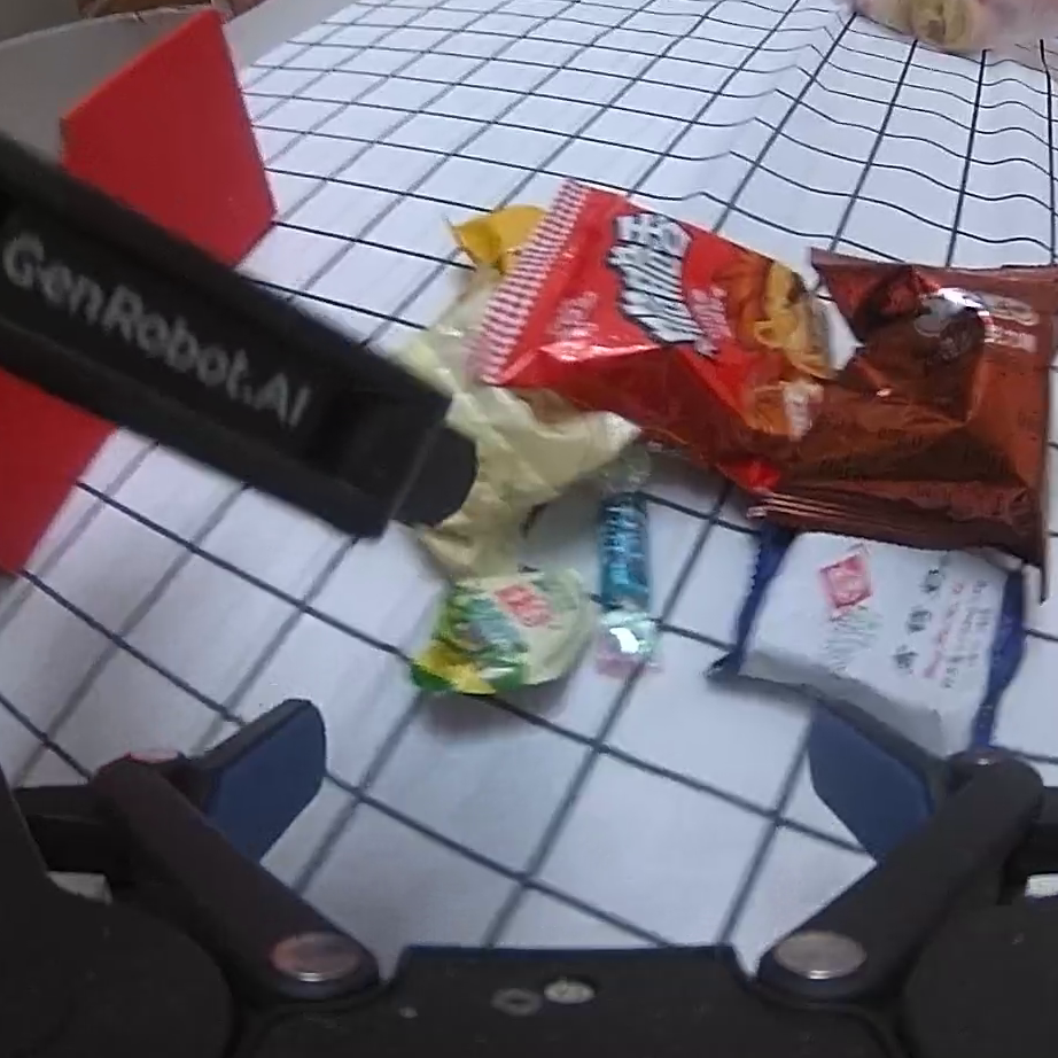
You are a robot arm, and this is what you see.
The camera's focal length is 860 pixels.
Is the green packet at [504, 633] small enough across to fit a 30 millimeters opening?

No

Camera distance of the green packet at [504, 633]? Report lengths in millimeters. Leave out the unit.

208

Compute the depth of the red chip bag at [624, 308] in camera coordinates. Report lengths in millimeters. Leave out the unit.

226

